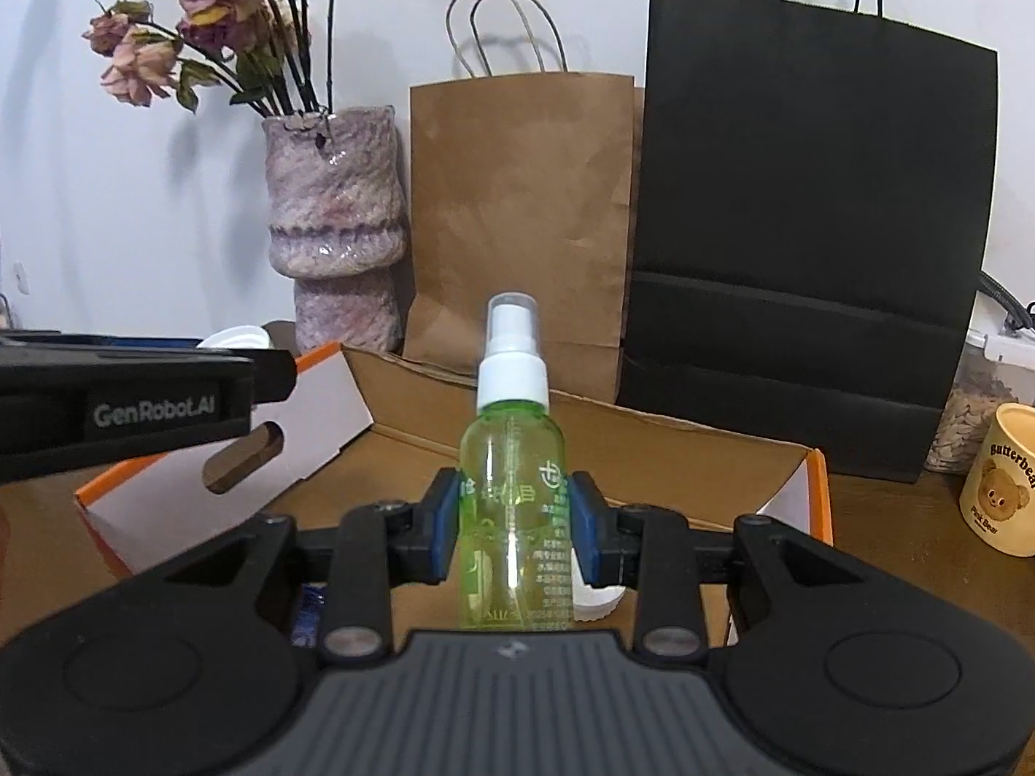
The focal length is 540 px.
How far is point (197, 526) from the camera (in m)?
0.262
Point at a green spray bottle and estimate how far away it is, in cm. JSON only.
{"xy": [514, 499], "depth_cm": 12.6}
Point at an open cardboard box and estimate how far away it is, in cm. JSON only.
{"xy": [587, 434], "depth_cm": 32.0}
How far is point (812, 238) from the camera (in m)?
0.308
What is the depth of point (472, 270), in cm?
46.0
